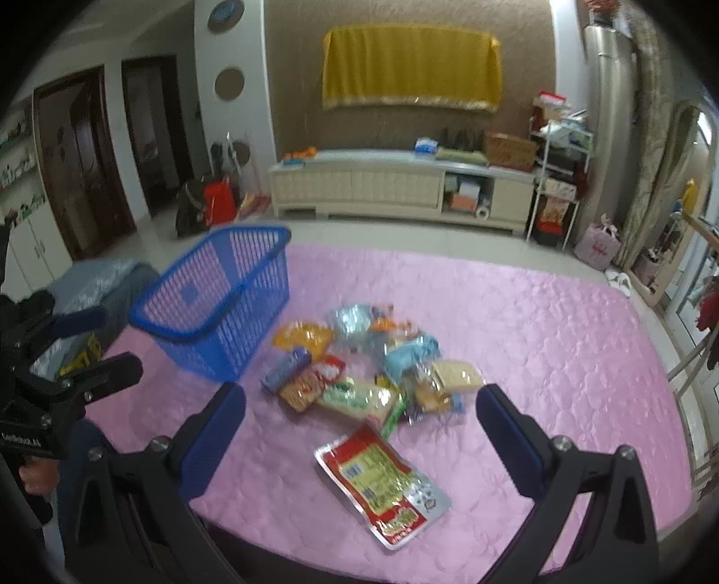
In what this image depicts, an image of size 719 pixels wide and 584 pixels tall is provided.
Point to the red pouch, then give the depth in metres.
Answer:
[382,488], 0.254 metres

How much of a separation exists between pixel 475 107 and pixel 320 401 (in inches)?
72.95

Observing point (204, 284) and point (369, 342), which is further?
point (204, 284)

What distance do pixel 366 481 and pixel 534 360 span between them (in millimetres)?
300

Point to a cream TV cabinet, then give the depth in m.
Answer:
(400, 184), 1.536 m

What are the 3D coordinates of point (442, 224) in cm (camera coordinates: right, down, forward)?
(51.3, -51.2, 161.3)

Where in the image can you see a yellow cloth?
(411,68)

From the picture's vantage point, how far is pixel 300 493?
0.831 feet

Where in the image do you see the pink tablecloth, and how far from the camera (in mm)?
(539,342), 385 mm

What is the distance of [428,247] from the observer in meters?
1.42

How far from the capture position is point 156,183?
2.88 meters

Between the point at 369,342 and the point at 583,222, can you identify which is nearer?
the point at 369,342

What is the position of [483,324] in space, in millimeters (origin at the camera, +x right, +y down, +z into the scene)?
(205, 29, 427)

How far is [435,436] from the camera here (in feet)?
0.98

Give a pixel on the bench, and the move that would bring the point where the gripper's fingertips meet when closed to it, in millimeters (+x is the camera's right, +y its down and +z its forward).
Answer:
(562,342), offset (344, 24, 248)

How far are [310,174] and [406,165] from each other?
603 mm

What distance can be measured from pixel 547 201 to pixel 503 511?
1.71 meters

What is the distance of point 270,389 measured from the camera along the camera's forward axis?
1.149 feet

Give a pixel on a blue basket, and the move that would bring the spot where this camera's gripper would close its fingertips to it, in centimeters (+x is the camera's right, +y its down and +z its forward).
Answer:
(216, 324), offset (-16.5, -1.7, 15.3)

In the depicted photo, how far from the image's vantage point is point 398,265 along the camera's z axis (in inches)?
22.16

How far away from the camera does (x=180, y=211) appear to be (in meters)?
1.66

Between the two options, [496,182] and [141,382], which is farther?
[496,182]

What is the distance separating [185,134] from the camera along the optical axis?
7.865 feet
